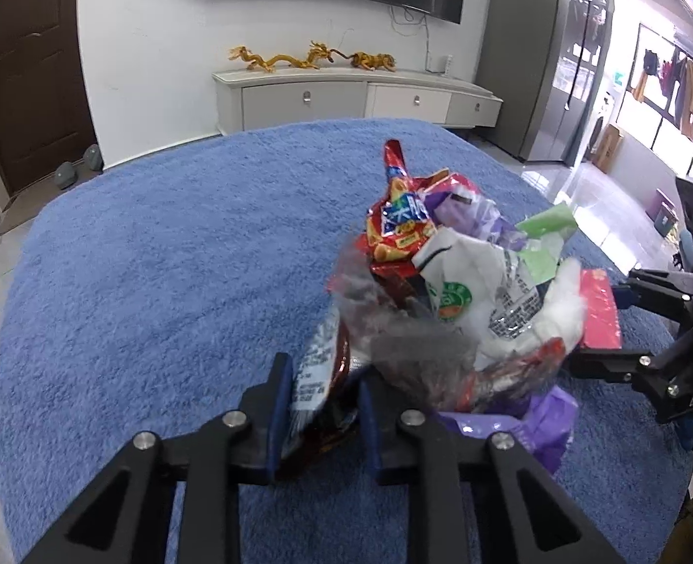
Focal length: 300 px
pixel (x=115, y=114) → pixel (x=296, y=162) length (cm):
128.6
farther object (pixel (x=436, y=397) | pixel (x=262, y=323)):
pixel (x=262, y=323)
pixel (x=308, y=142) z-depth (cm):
31.9
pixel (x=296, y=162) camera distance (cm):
28.4
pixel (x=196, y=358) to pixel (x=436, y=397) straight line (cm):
11.8
